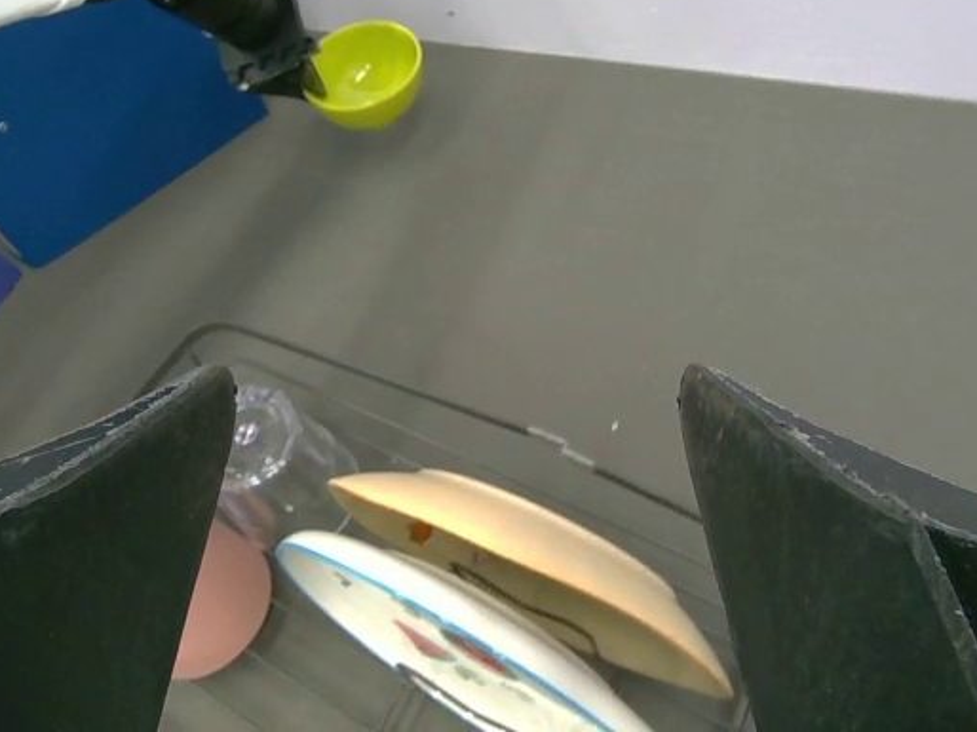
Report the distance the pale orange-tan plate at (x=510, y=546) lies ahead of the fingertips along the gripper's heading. 1.9cm from the fingertips.
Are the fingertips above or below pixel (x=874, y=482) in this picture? The fingertips appear above pixel (x=874, y=482) in the picture.
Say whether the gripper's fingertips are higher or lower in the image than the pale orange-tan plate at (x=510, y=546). In the image, the gripper's fingertips appear higher than the pale orange-tan plate at (x=510, y=546).
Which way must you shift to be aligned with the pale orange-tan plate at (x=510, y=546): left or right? Right, that's it.
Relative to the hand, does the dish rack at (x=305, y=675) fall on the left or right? left
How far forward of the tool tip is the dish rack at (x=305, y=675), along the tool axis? Around 2.4cm forward.
